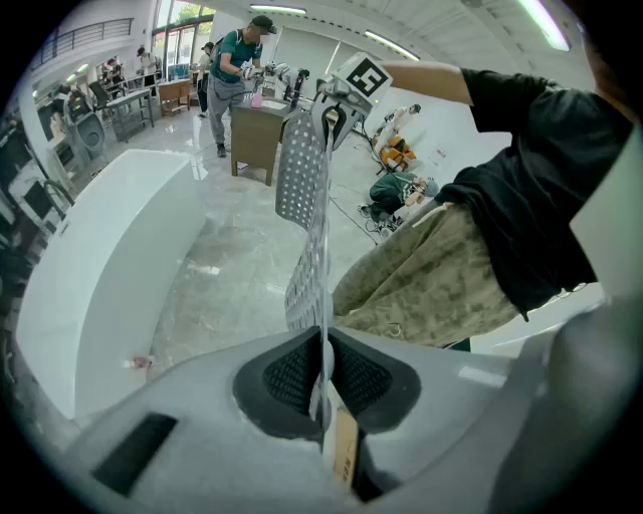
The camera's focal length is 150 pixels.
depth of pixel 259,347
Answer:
2.8 inches
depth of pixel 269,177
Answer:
55.4 inches
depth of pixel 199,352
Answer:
25.9 inches
